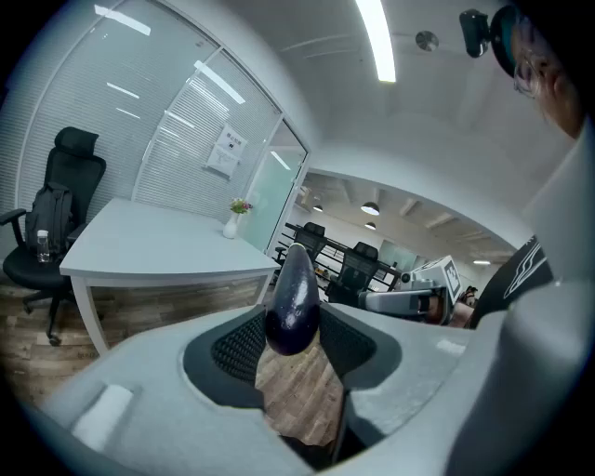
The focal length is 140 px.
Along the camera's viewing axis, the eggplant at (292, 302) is 10 centimeters out.
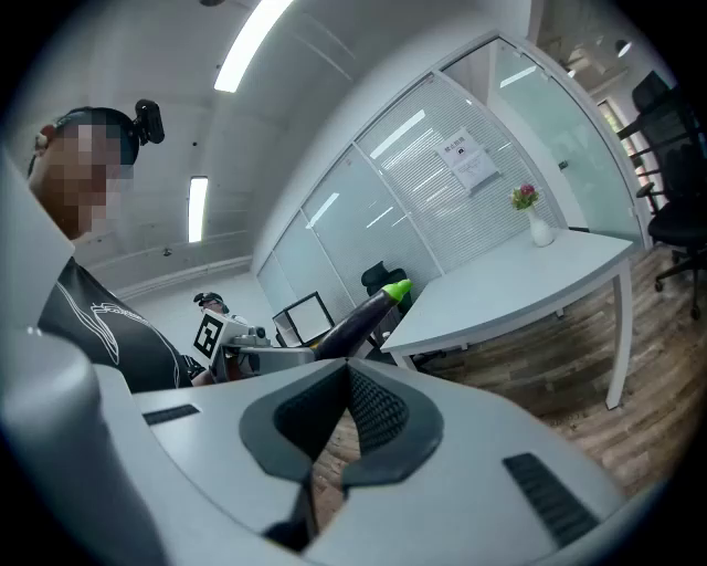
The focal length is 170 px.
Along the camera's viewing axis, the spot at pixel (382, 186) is 155 centimeters out.
